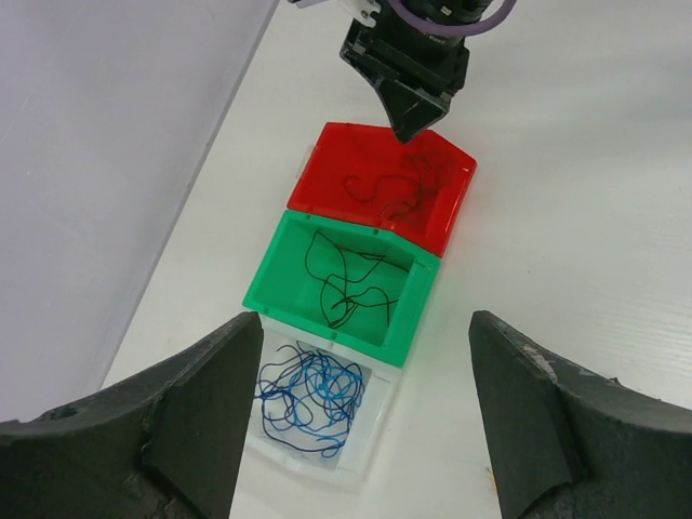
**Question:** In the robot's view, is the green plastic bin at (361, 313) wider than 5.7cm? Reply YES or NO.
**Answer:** YES.

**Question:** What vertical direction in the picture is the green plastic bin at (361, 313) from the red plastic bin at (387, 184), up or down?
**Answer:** down

